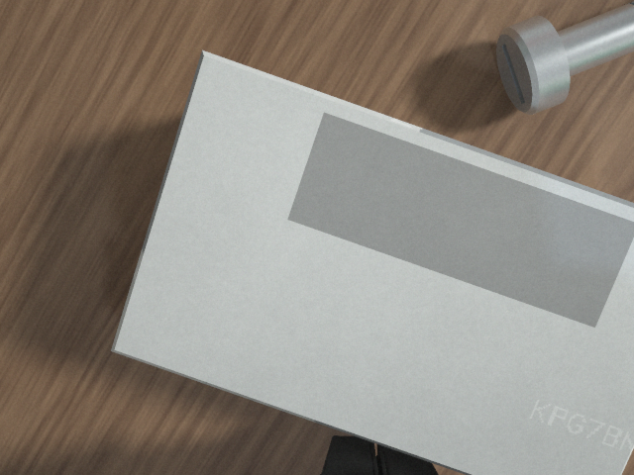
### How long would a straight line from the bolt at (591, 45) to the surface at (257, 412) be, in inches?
They're about 4.5 inches apart.

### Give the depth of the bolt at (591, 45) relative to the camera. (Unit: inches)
3.9 inches or so.

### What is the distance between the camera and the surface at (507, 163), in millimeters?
It's 75 millimeters away.

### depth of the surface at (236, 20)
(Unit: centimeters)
About 11.8 centimeters from the camera.

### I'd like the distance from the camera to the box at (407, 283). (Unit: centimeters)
About 7.9 centimeters from the camera.

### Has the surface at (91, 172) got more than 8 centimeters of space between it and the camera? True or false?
True.

